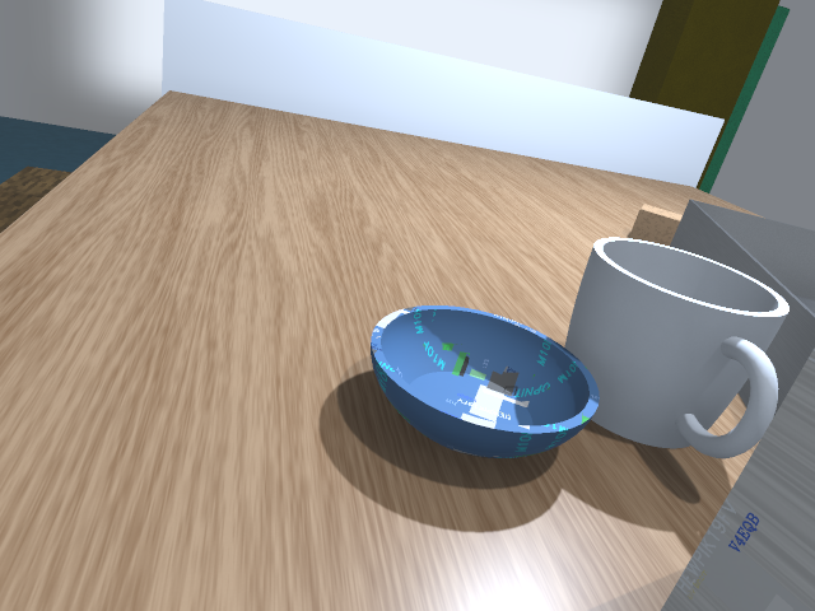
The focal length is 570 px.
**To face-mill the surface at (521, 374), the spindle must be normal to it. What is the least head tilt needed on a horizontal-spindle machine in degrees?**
42 deg.

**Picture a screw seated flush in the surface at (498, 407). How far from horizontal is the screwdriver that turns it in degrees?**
90 deg.

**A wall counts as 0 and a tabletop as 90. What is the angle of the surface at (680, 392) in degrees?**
6 deg.

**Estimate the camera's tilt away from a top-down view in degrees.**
65 deg.

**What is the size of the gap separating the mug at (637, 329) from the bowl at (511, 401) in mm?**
8 mm.

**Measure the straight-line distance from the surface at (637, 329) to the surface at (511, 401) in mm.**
71 mm.

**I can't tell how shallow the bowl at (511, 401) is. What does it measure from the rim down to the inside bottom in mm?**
28 mm.

